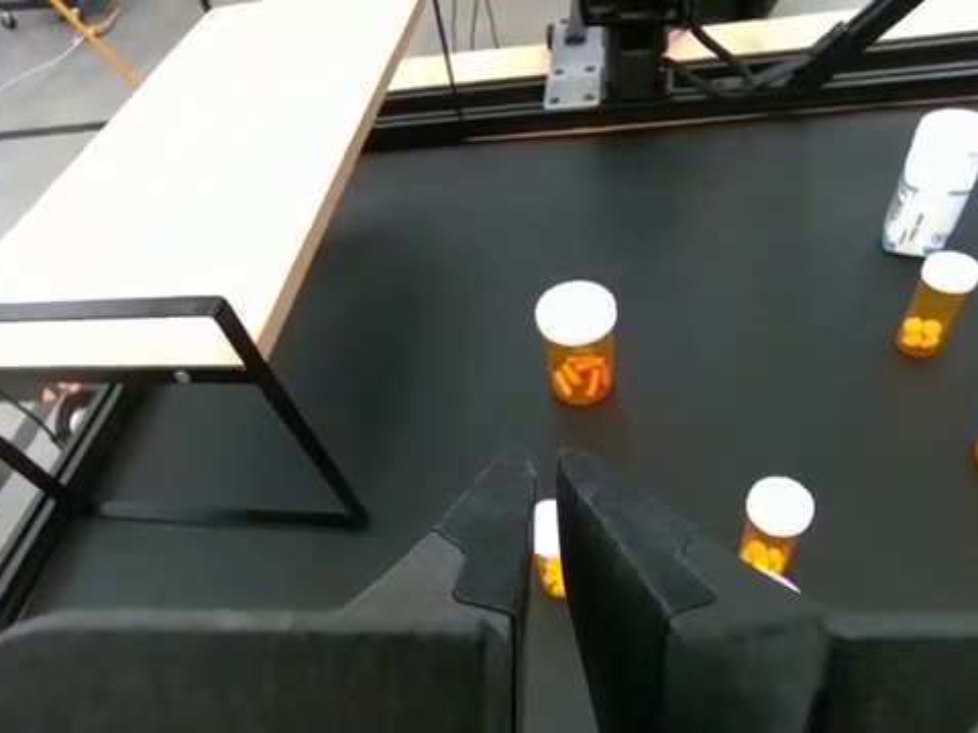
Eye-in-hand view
Q1. If this photo were printed on thin paper and viewed through the back against a light, would the white bottle located at (956, 131) appear to the left or right of the white cap located at (577, 312)?
A1. left

Q2. If this photo were rotated 90 degrees clockwise, would the white bottle located at (956, 131) end up nearer the bottom or top?
A2. bottom

